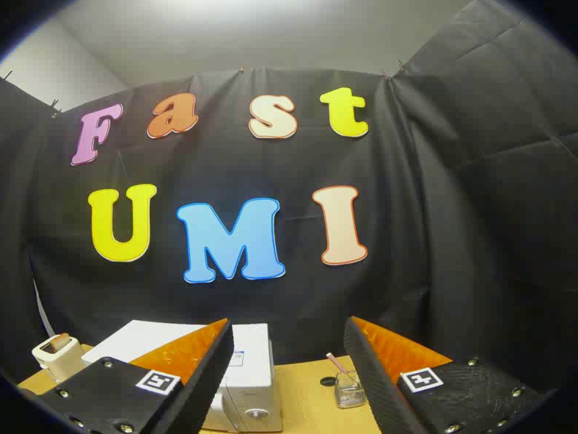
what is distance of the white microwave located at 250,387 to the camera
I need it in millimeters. approx. 289 mm
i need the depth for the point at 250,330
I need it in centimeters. approx. 53.1 cm
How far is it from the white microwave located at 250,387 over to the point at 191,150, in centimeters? approx. 82.1 cm
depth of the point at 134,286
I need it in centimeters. approx. 69.4 cm
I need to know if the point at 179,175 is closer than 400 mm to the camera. no
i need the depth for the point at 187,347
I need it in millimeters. approx. 100 mm
